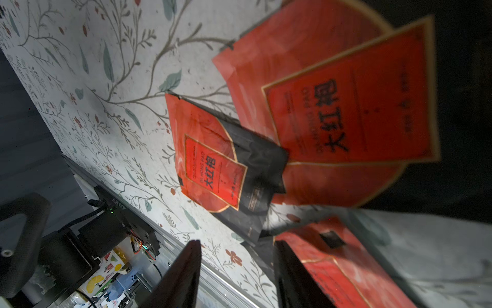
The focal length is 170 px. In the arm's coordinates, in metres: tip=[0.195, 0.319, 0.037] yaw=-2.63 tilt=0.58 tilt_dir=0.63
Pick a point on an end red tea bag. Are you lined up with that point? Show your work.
End red tea bag: pixel (229, 164)
Spot straight below the gripper: (260, 217)
Error right in the picture ≈ -0.023 m
Error up in the picture ≈ 0.030 m
Picture right, in the arm's axes = (cos(yaw), sin(yaw)) = (cos(-2.63), sin(-2.63)) = (-0.872, -0.490)
Picture up, in the arm's axes = (-sin(yaw), cos(yaw)) = (0.490, -0.872)
Move = error right × picture right + error up × picture up = -0.023 × (-0.872, -0.490) + 0.030 × (0.490, -0.872) = (0.035, -0.015) m
New position = tip + move = (0.195, 0.319) + (0.035, -0.015) = (0.230, 0.304) m
Length of the move = √(0.035² + (-0.015)²) = 0.038 m
Lined up (within 0.02 m)? 0.038 ≥ 0.02, so no
